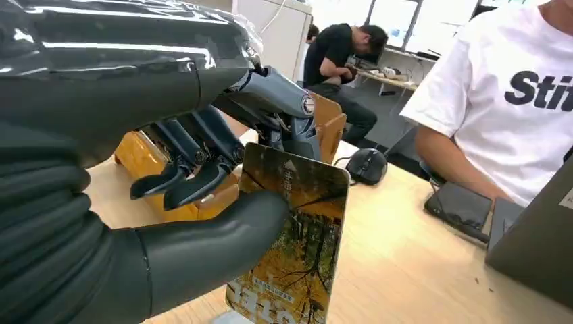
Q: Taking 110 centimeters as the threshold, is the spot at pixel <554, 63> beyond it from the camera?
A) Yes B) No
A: B)
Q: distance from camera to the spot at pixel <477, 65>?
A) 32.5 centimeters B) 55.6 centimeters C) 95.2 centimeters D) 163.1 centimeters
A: B)
